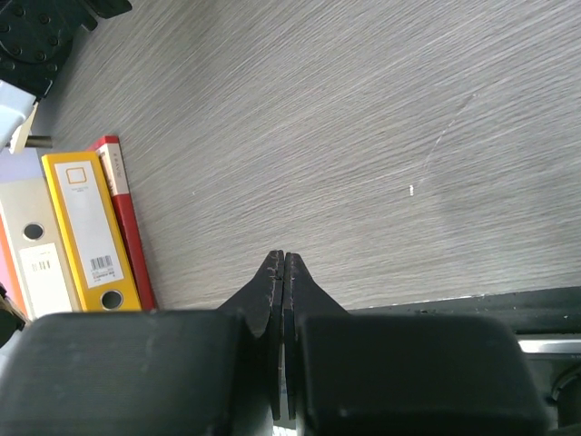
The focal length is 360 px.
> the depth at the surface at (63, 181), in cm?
50.5 cm
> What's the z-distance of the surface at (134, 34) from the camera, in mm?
490 mm
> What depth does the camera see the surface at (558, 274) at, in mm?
248 mm
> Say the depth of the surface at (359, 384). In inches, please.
1.2 in
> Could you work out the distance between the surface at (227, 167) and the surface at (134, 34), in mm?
251 mm
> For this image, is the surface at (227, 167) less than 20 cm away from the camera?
no
